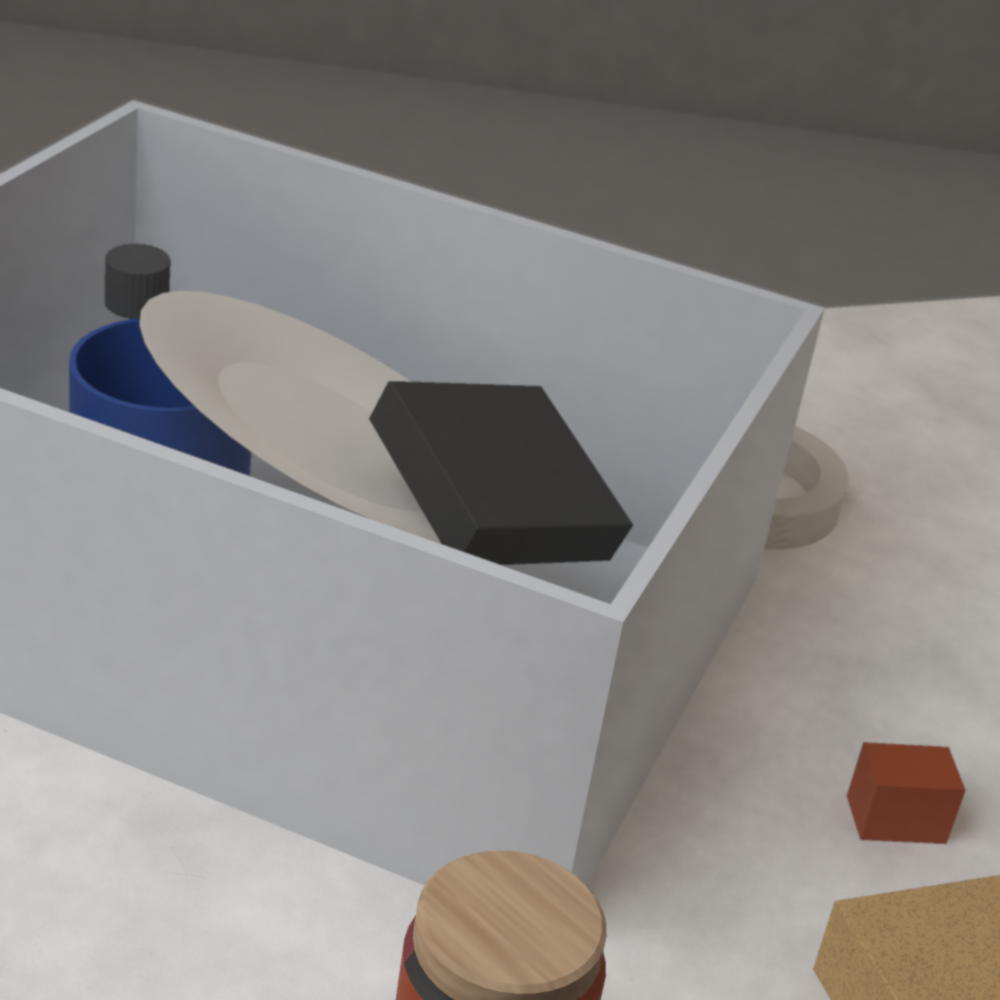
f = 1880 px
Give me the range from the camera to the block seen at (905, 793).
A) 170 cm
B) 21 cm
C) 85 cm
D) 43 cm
C
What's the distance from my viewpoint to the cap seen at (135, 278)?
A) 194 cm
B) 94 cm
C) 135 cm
B
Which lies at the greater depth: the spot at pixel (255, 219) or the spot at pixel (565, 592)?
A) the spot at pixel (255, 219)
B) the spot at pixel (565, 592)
A
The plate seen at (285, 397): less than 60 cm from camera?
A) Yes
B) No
B
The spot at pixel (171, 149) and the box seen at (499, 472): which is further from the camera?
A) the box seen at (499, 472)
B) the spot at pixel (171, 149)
B
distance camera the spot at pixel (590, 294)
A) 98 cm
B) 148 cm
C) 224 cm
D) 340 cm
A
